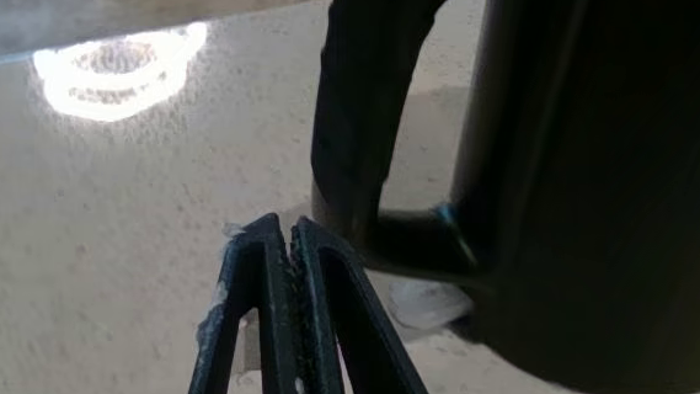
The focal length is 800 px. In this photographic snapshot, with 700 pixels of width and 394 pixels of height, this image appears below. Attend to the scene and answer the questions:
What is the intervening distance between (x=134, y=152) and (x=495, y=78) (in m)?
0.206

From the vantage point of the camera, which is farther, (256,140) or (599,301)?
(256,140)

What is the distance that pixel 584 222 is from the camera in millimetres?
265

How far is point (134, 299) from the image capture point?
34.0cm

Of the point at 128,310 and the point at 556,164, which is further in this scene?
the point at 128,310

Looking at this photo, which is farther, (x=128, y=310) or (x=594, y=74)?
(x=128, y=310)

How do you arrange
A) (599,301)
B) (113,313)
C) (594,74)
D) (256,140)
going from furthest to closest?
(256,140) → (113,313) → (599,301) → (594,74)

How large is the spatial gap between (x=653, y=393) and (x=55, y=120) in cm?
31.3

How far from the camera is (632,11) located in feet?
0.739

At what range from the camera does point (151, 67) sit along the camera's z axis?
0.453 m

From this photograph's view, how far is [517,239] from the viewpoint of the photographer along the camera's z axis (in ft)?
0.931

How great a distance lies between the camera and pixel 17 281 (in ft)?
1.135

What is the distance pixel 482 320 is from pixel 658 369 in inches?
2.45

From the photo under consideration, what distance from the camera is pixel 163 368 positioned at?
0.317 m

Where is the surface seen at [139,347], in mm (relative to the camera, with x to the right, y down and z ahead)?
(-88, 63, 324)

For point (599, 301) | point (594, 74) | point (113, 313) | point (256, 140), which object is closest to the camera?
point (594, 74)

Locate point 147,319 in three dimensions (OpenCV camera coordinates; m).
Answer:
(-0.088, 0.052, 0.333)

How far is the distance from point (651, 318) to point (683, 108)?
8.0 cm

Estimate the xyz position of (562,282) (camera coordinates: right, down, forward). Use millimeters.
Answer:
(70, 30, 283)

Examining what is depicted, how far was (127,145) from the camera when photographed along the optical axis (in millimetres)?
405

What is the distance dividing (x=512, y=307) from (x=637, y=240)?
56 millimetres

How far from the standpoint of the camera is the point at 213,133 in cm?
41.2

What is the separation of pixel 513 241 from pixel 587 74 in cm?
6.7
